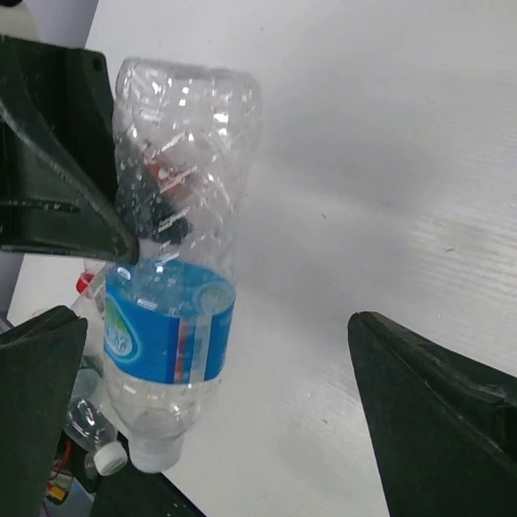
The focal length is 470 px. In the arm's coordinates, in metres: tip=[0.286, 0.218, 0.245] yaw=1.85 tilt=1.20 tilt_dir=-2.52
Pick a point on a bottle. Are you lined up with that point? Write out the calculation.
Bottle: pixel (186, 117)
Where the gripper would land if lowered straight down: (440, 333)
Offset right in the image ≈ -0.024 m
Offset up in the image ≈ 0.080 m
Image right, in the arm's axes = (cos(yaw), sin(yaw)) = (cos(1.85), sin(1.85)) = (-0.276, 0.961)
Image up, in the arm's axes = (-sin(yaw), cos(yaw)) = (-0.961, -0.276)
Move = offset right · image right + offset up · image up = -0.024 · (-0.276, 0.961) + 0.080 · (-0.961, -0.276) = (-0.070, -0.045) m
New position = tip + move = (0.286, 0.218) + (-0.070, -0.045) = (0.216, 0.173) m
Length of the move = √((-0.070)² + (-0.045)²) = 0.083 m
Lined up (within 0.02 m)? 0.083 ≥ 0.02, so no
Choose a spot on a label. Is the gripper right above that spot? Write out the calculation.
Label: pixel (164, 347)
Where the gripper would land if lowered straight down: (440, 333)
Offset right in the image ≈ -0.058 m
Offset up in the image ≈ -0.011 m
Image right, in the arm's axes = (cos(yaw), sin(yaw)) = (cos(1.85), sin(1.85)) = (-0.276, 0.961)
Image up, in the arm's axes = (-sin(yaw), cos(yaw)) = (-0.961, -0.276)
Move = offset right · image right + offset up · image up = -0.058 · (-0.276, 0.961) + (-0.011) · (-0.961, -0.276) = (0.027, -0.053) m
New position = tip + move = (0.286, 0.218) + (0.027, -0.053) = (0.313, 0.165) m
Length of the move = √(0.027² + (-0.053)²) = 0.059 m
Lined up (within 0.02 m)? 0.059 ≥ 0.02, so no
